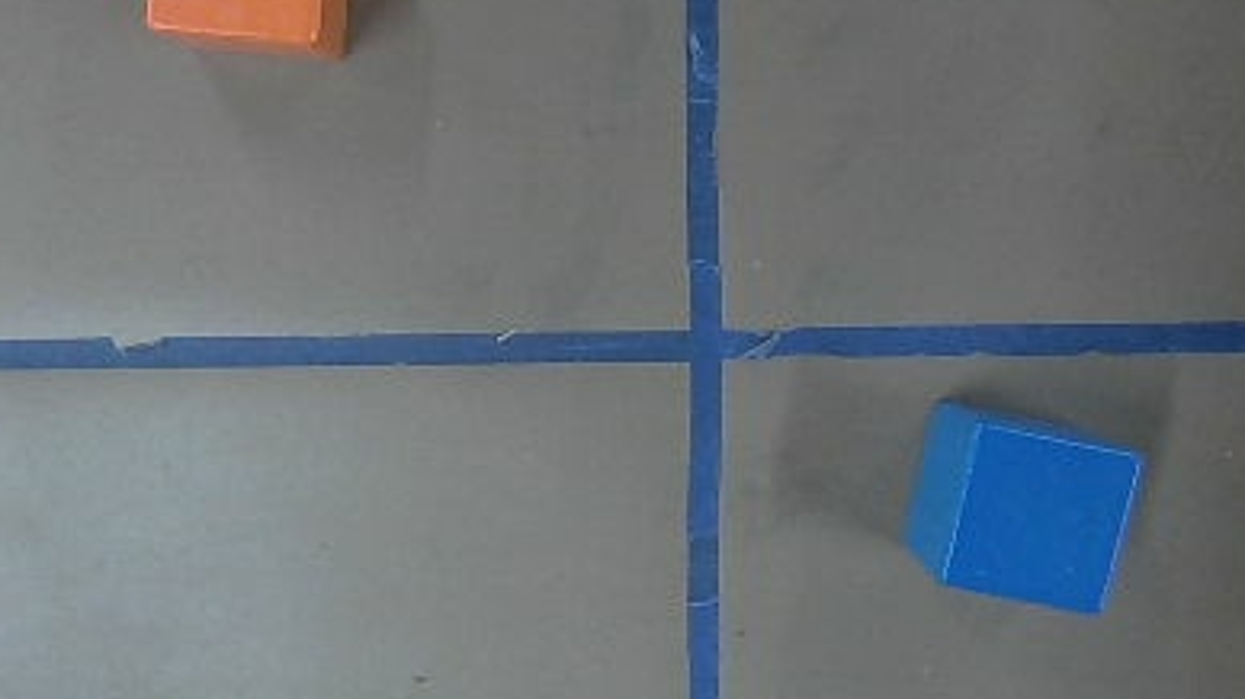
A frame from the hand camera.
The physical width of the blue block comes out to six centimetres.
